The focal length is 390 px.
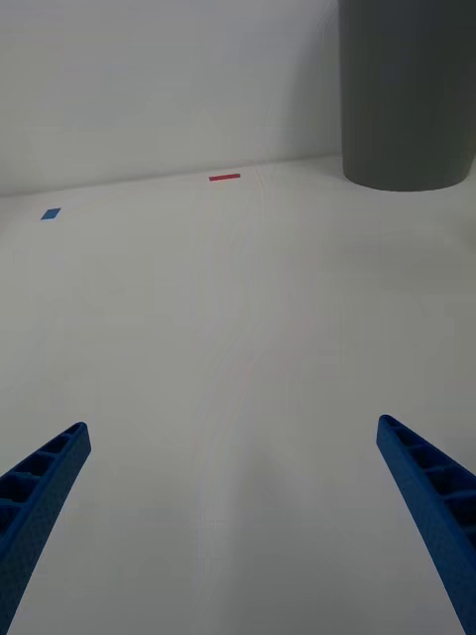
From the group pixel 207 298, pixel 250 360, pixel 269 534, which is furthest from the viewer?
pixel 207 298

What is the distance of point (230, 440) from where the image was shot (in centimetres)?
20.7

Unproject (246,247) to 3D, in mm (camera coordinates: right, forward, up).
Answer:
(10, 382, 70)

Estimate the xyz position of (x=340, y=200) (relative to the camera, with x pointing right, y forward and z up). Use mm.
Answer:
(121, 453, 138)

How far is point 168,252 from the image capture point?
0.391 m

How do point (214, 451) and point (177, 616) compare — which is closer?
point (177, 616)

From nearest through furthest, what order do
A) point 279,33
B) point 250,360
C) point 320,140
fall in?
point 250,360 → point 279,33 → point 320,140

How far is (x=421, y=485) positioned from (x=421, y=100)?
423 millimetres

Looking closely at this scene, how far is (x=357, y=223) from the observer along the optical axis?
40.0 centimetres

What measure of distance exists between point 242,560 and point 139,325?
0.601 feet

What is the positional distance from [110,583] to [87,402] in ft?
0.351

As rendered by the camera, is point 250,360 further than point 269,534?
Yes

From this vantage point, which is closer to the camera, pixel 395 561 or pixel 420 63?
pixel 395 561

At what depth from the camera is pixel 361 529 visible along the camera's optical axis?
164mm

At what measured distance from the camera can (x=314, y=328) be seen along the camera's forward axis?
0.273m

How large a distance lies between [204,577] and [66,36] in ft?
1.944

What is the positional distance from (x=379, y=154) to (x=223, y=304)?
0.285 meters

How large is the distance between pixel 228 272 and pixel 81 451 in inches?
9.08

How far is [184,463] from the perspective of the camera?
0.198 metres

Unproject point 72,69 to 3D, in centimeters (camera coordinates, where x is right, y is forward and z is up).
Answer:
(-21.2, 50.1, 32.4)

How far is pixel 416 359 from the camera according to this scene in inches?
9.43

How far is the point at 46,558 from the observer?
0.548ft

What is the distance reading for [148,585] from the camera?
0.509ft
